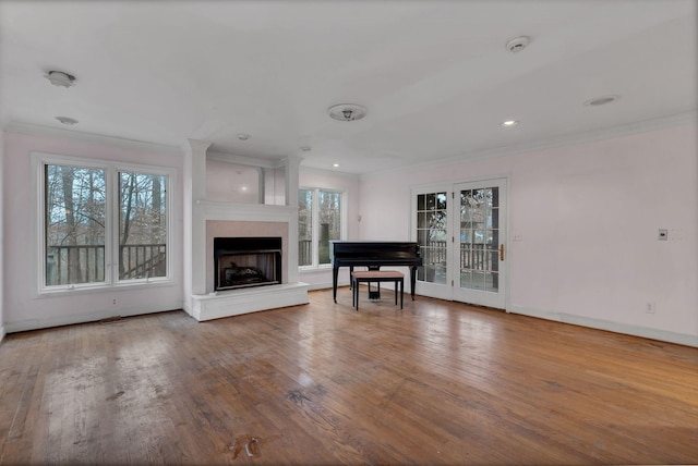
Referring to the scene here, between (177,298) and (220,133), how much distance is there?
8.68 feet

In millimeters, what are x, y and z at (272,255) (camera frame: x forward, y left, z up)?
(5484, 1304, -379)

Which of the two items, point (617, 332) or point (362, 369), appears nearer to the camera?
point (362, 369)

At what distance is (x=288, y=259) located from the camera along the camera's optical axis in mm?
5559

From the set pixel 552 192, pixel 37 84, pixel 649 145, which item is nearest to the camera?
pixel 37 84

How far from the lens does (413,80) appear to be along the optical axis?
8.71 feet

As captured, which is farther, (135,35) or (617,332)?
(617,332)

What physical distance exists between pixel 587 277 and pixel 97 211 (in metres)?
6.57

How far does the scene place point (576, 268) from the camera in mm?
4262

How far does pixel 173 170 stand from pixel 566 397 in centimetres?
544

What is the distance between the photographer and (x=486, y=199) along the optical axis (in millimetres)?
5242

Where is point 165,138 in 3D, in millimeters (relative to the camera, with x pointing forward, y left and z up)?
(4430, 2517, 1292)

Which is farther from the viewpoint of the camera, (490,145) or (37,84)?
(490,145)

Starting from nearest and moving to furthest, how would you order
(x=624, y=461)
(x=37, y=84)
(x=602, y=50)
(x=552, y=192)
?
1. (x=624, y=461)
2. (x=602, y=50)
3. (x=37, y=84)
4. (x=552, y=192)

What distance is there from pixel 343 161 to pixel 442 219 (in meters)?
2.10

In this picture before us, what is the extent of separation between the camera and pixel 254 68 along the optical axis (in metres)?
2.47

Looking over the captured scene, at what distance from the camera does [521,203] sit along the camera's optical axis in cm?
480

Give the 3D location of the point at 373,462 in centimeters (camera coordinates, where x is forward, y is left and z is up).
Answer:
(176, -13, -125)

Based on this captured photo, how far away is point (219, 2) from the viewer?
1735 millimetres

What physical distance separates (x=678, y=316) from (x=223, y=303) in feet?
18.1

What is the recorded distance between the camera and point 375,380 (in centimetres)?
270

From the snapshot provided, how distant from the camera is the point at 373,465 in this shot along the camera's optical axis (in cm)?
173

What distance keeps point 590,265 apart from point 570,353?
1.42m
